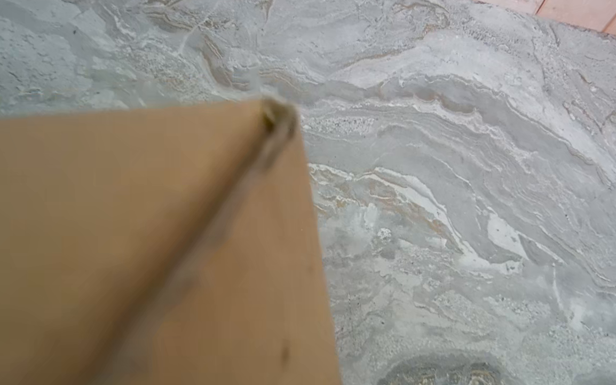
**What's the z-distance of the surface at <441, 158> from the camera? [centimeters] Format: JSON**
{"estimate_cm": 26.2}

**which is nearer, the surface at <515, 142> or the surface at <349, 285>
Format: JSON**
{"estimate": "surface at <349, 285>"}

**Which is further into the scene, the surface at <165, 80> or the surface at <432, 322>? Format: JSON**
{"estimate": "surface at <165, 80>"}

